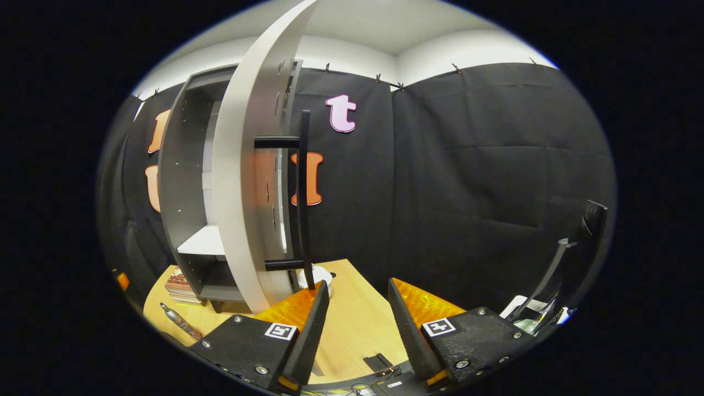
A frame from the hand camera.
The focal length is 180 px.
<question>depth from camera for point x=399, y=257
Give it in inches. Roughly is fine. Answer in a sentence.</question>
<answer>Measured from the camera, point x=399, y=257 is 45 in away.</answer>
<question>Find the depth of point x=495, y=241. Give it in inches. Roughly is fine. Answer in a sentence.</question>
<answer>Point x=495, y=241 lies at roughly 22 in from the camera.</answer>
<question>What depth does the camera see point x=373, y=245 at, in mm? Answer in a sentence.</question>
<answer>From where the picture was taken, point x=373, y=245 is about 1152 mm away.</answer>
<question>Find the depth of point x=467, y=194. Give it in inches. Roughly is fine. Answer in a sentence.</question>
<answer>Point x=467, y=194 has a depth from the camera of 28 in.</answer>
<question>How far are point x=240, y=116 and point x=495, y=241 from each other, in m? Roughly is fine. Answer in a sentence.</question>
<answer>Point x=495, y=241 lies at a distance from point x=240, y=116 of about 0.87 m.</answer>
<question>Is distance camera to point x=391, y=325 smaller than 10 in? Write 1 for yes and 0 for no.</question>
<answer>0</answer>
